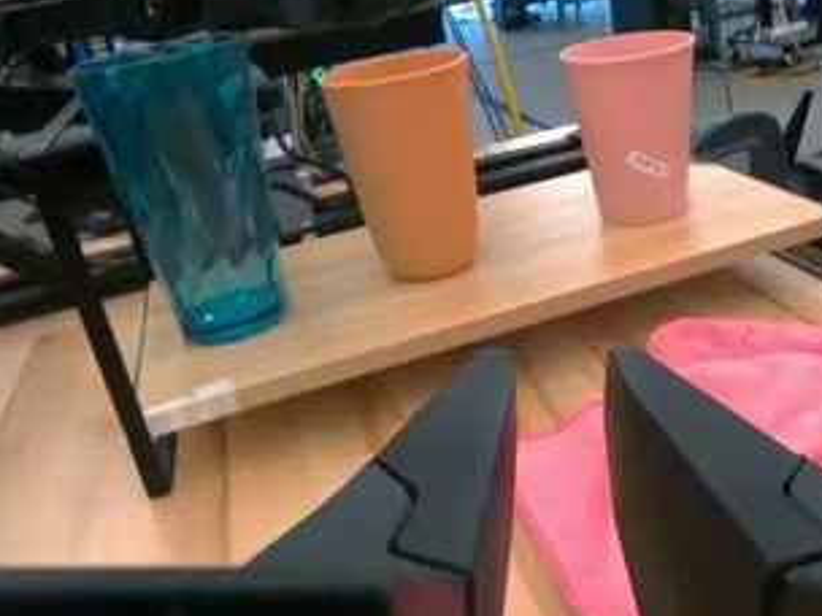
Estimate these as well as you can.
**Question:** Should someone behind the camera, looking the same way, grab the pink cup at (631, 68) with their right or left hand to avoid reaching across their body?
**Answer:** Right.

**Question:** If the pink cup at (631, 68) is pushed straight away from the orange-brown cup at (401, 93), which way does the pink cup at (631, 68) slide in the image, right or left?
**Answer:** Right.

